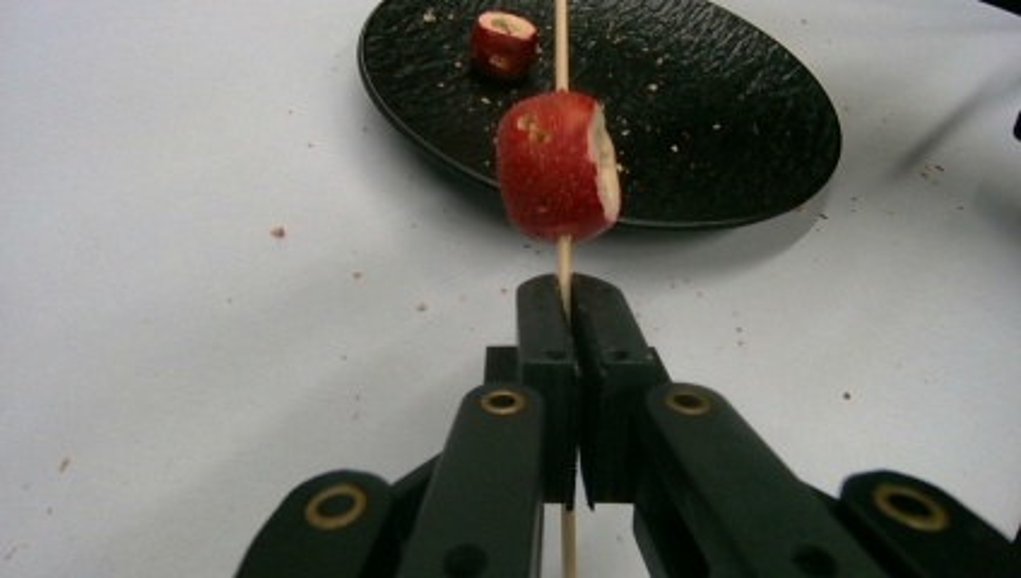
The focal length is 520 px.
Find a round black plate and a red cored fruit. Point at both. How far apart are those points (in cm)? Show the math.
Round black plate: pixel (721, 114), depth ≈ 23.7 cm
Red cored fruit: pixel (555, 145), depth ≈ 8.4 cm
Difference across the image ≈ 10.5 cm
Depth difference = 23.7 - 8.4 = 15.3 cm
Distance = √(difference across the image² + depth difference²) = √(10.5² + 15.3²) = 18.6 cm
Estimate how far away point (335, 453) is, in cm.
13.1
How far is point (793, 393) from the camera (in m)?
0.159
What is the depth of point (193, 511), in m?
0.119
